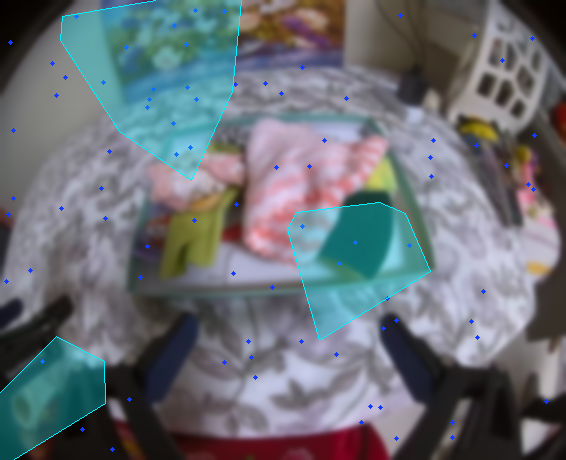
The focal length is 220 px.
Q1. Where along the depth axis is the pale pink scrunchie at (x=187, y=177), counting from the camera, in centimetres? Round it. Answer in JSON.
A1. {"result_cm": 15}

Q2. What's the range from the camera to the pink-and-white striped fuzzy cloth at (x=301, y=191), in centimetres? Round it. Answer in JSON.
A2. {"result_cm": 16}

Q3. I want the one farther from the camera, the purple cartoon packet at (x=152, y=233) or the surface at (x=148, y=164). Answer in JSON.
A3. {"result": "surface at (x=148, y=164)"}

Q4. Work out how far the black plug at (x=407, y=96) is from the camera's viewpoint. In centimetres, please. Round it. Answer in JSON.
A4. {"result_cm": 27}

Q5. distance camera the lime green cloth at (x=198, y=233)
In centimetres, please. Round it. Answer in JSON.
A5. {"result_cm": 18}

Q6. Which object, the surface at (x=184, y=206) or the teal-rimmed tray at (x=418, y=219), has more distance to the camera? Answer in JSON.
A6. {"result": "teal-rimmed tray at (x=418, y=219)"}

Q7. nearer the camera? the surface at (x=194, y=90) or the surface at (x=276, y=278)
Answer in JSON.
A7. {"result": "surface at (x=276, y=278)"}

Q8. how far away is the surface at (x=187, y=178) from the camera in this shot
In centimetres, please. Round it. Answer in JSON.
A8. {"result_cm": 15}

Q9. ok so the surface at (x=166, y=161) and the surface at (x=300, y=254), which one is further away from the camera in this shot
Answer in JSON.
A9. {"result": "surface at (x=166, y=161)"}

